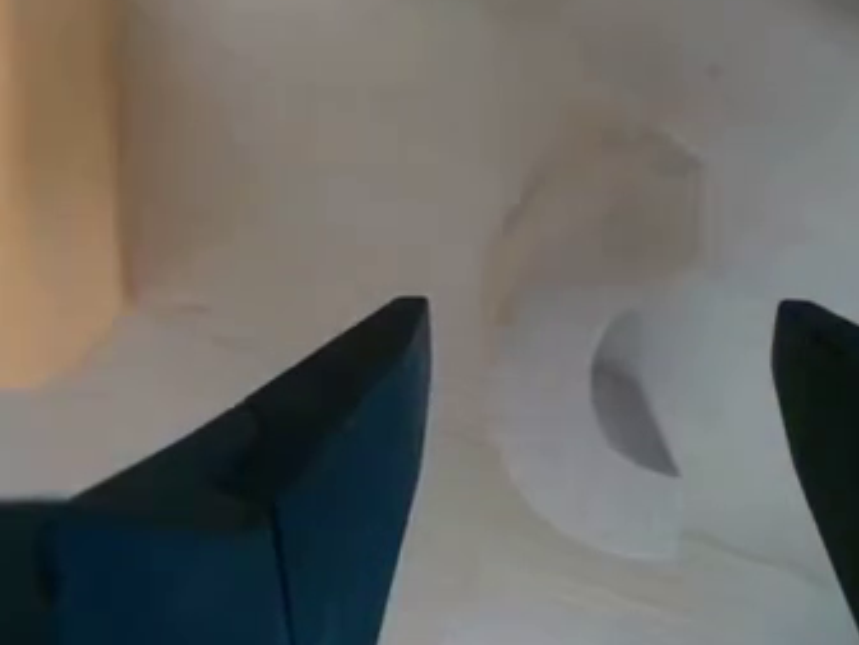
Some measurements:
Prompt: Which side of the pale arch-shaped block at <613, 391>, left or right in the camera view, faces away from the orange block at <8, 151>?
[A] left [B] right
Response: B

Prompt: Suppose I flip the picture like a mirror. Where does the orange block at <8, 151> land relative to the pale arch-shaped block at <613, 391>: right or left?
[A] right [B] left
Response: A

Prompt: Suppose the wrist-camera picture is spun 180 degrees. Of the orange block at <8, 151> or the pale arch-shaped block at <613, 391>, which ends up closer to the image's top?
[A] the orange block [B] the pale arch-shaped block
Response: B

